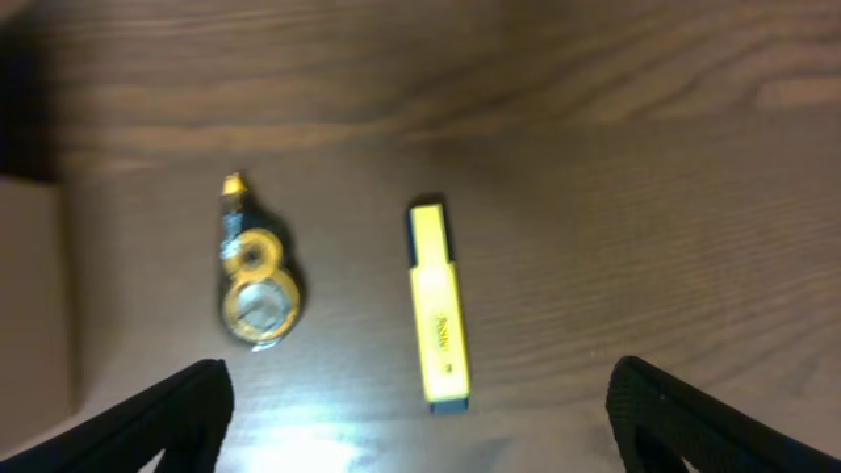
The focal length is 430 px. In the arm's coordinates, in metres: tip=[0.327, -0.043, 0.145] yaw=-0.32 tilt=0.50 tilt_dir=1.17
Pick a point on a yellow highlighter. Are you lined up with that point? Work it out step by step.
Yellow highlighter: pixel (442, 347)
Spot straight below the gripper: (404, 313)
Gap right in the picture ~ 0.021 m
Gap up in the picture ~ -0.017 m
Picture right, in the arm's axes = (cos(yaw), sin(yaw)) = (cos(-0.32), sin(-0.32)) = (0.949, -0.315)
Picture up, in the arm's axes = (-sin(yaw), cos(yaw)) = (0.315, 0.949)
Move = gap right * picture right + gap up * picture up = 0.021 * (0.949, -0.315) + (-0.017) * (0.315, 0.949) = (0.015, -0.023) m
Goal = tip + move = (0.327, -0.043) + (0.015, -0.023) = (0.342, -0.066) m
Distance to move = sqrt(0.015**2 + (-0.023)**2) = 0.027 m
Lined up (within 0.02 m)? 0.027 >= 0.02, so no
